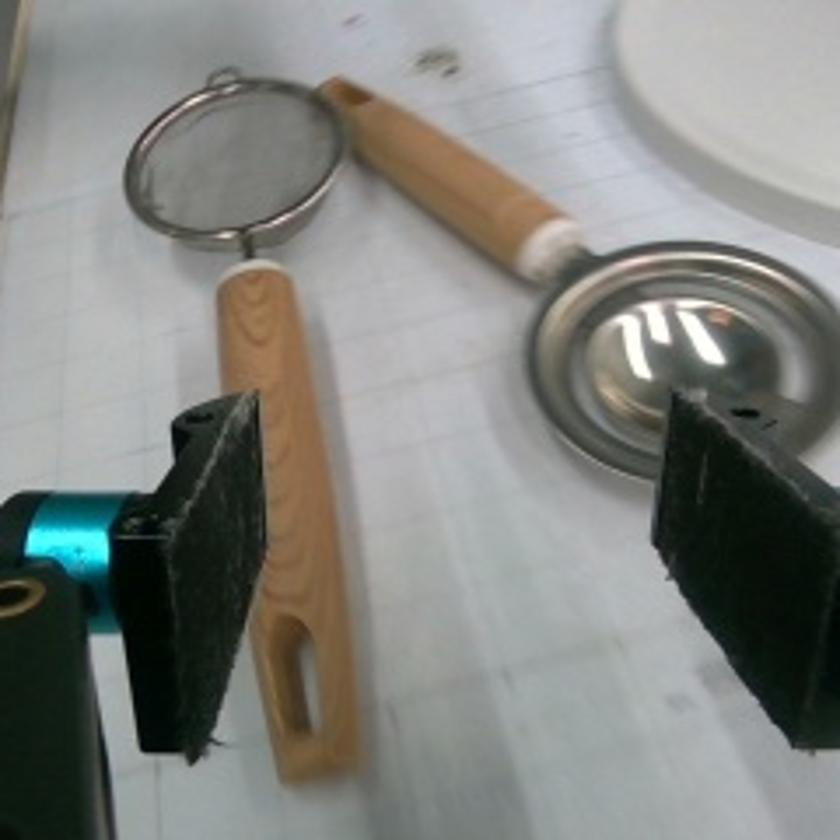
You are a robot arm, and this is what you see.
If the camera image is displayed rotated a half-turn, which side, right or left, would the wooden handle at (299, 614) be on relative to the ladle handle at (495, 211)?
right
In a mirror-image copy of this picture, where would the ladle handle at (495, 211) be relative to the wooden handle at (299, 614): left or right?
left
